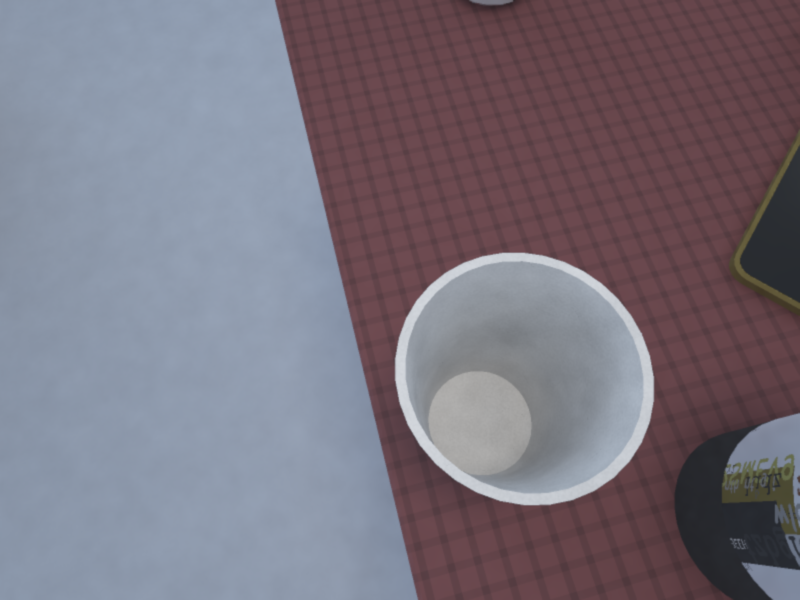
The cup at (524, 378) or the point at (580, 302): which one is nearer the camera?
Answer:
The point at (580, 302), by the look of it.
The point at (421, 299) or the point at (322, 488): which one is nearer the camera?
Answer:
The point at (421, 299), by the look of it.
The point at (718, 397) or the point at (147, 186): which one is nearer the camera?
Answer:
The point at (718, 397), by the look of it.
